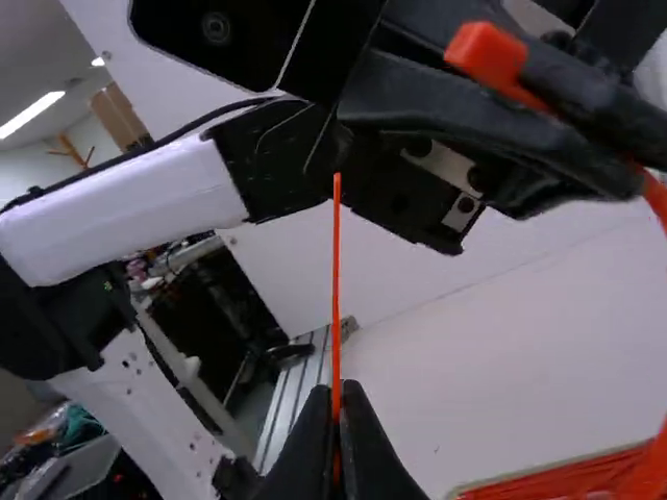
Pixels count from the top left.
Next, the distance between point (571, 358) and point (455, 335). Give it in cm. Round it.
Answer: 20 centimetres.
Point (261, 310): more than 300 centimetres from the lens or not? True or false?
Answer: False.
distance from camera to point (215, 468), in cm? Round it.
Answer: 41 centimetres.
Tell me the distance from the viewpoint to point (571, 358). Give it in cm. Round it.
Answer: 56 centimetres.
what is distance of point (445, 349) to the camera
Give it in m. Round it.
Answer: 0.71 metres.
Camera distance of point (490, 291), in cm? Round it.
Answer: 78 centimetres.
